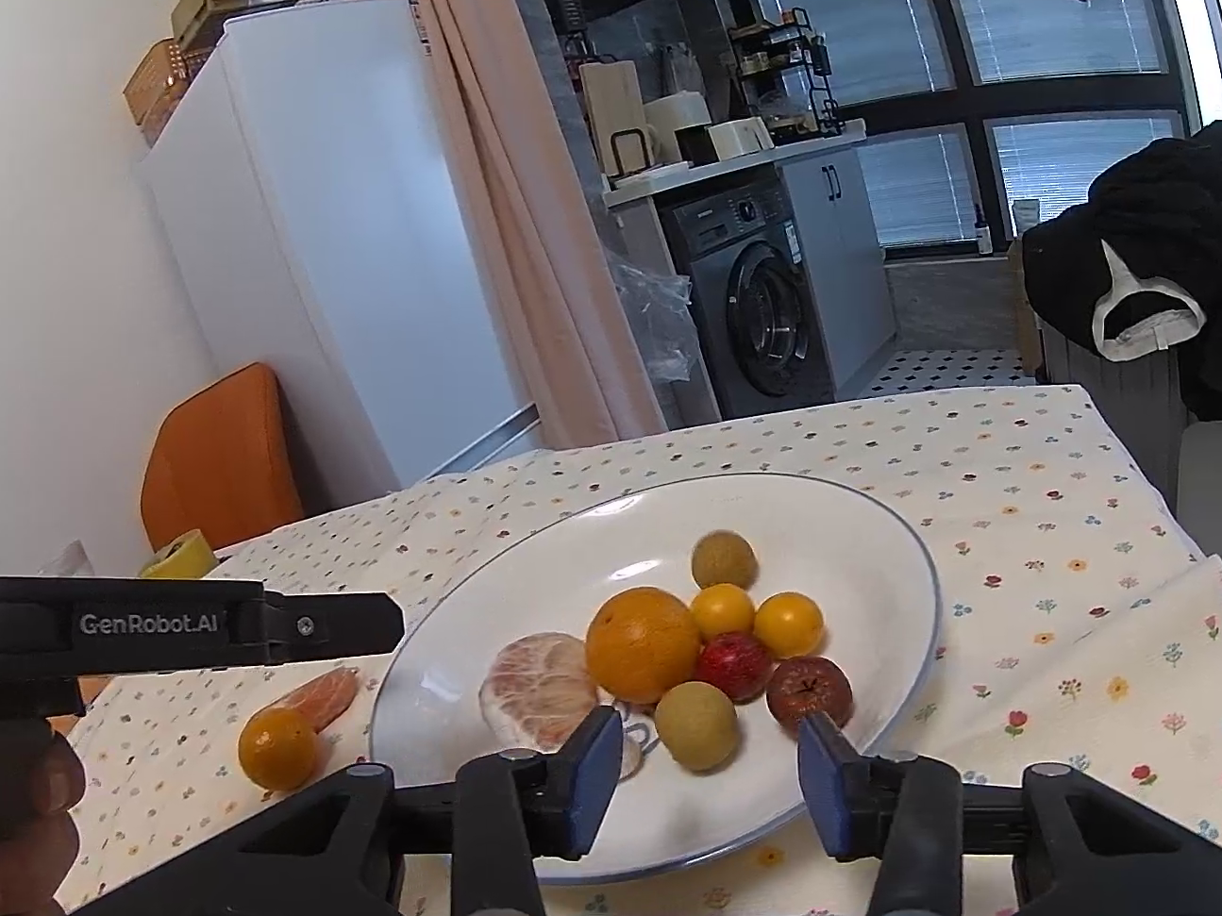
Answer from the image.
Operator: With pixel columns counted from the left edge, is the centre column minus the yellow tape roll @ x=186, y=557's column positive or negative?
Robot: positive
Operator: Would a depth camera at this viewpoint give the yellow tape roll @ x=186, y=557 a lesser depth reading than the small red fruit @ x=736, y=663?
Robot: no
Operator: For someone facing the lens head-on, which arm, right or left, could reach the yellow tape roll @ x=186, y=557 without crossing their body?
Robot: right
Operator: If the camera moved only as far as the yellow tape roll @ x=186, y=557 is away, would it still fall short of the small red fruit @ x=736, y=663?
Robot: no
